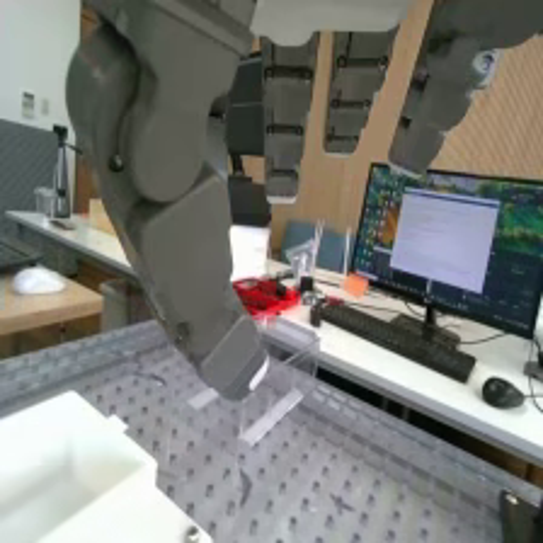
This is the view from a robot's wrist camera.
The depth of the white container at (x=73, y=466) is 258 millimeters.
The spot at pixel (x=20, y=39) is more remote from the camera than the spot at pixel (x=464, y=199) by 2475 millimeters.
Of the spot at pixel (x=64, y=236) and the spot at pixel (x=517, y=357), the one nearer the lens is the spot at pixel (x=517, y=357).
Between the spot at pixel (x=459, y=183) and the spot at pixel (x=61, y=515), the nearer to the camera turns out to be the spot at pixel (x=61, y=515).
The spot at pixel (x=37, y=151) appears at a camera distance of 3285 millimeters.
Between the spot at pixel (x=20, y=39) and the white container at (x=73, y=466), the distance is 4534 millimeters.
